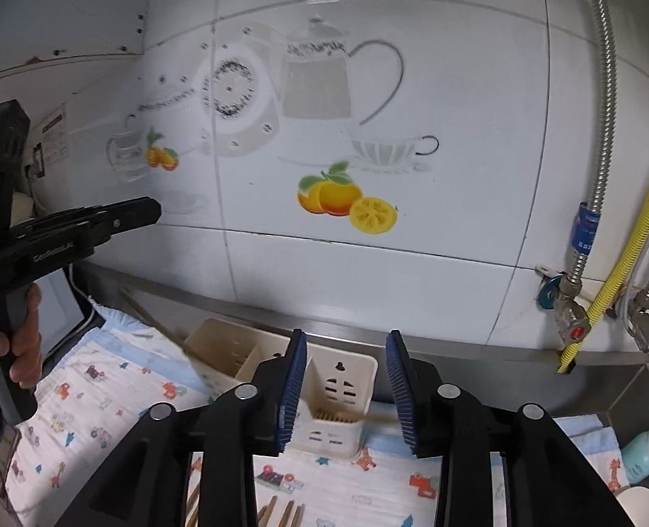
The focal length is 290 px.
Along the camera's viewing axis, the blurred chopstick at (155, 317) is 43.6cm out.
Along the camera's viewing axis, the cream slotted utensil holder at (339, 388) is 29.2cm out.
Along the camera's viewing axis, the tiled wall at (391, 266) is 29.3cm out.
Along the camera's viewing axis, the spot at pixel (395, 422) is 32.9cm out.
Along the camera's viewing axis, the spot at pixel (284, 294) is 35.4cm out.
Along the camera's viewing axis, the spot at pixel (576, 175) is 18.6cm out.
